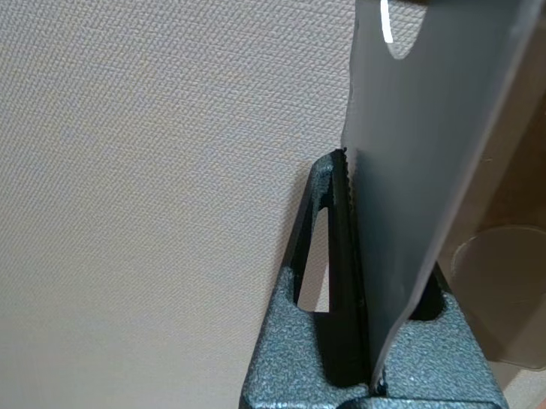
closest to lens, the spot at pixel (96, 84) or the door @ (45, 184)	the spot at pixel (96, 84)
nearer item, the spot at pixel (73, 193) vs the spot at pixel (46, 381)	the spot at pixel (73, 193)
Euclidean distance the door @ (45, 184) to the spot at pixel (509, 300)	18 cm
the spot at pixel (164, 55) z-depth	15 cm
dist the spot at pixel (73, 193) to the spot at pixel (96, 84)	5 cm
